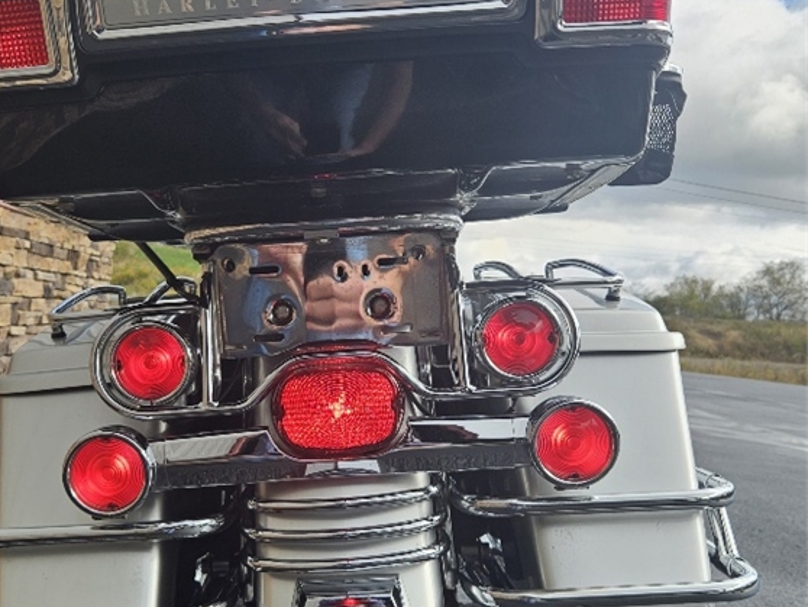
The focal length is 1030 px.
Q: What would you say the width of the red taillight lens @ (338, 407) is, in cm?
A: ~10.9 centimetres
